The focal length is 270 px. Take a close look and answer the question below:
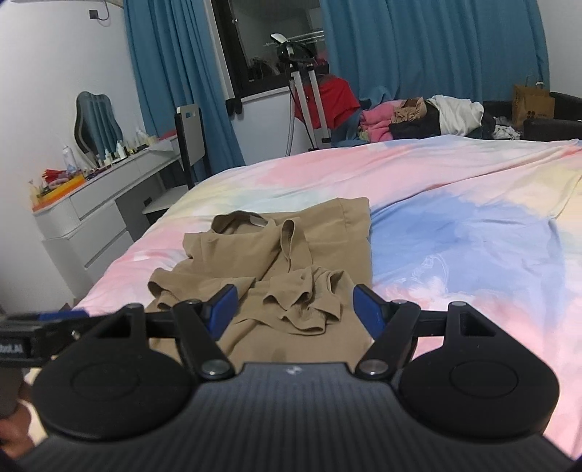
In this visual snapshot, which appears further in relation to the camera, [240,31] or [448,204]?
[240,31]

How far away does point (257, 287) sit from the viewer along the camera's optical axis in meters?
0.32

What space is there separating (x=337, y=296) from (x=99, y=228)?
1277mm

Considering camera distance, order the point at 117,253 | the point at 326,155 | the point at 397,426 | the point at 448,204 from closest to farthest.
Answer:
the point at 397,426, the point at 448,204, the point at 326,155, the point at 117,253

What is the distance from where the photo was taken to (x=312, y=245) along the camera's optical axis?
375mm

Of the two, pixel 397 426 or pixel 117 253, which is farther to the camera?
pixel 117 253

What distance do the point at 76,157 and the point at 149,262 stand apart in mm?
1393

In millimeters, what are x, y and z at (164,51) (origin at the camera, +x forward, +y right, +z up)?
(1551, -992, 1333)

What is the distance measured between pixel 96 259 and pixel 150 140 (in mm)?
956

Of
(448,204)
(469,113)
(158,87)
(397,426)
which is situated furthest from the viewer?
(158,87)

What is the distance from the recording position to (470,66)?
1.26 m

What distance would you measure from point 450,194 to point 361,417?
492 mm

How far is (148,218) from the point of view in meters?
1.56

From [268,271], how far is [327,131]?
125.0 centimetres

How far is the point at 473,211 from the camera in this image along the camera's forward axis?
384 mm

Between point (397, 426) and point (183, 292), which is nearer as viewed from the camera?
point (397, 426)

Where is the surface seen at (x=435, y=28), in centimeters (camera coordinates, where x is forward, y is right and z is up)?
(119.5, 89.7, 126.4)

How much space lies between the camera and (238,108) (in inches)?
70.52

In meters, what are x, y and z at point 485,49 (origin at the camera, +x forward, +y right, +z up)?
(1.145, 1.257, 1.171)

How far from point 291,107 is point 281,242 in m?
1.63

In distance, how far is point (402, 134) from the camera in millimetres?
1237

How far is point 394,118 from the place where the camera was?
1.35m

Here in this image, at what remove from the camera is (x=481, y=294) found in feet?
0.82
